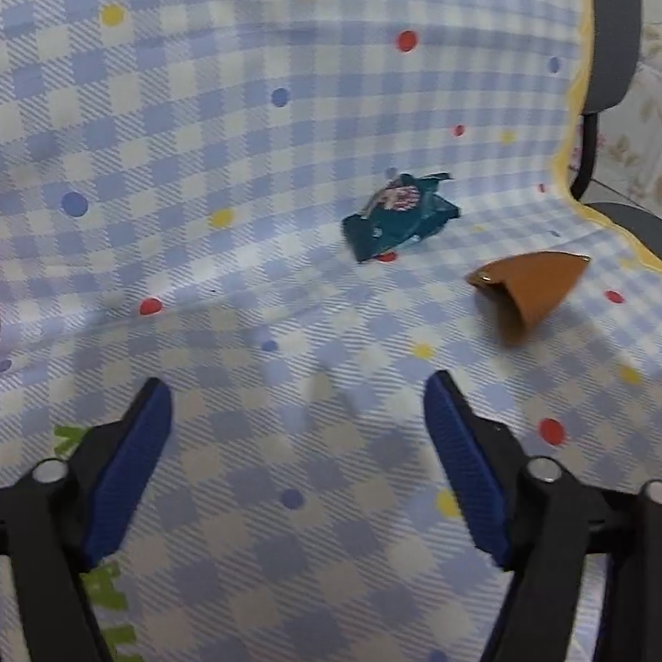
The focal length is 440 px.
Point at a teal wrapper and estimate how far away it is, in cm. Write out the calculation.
Pixel: (397, 215)
Edges: (343, 235), (442, 195)
Span in pixels = sqrt((442 - 343)^2 + (235 - 195)^2) = 107 px
True span ≈ 7.2 cm
Distance = focal length * true span / span in pixels = 440 * 7.2 / 107 = 29.6 cm
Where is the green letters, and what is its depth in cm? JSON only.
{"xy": [116, 599], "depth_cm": 11.4}
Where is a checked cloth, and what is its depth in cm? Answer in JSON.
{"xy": [155, 79], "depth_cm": 19.2}
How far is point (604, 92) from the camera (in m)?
0.323
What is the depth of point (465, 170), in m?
0.330
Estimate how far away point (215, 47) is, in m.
0.203
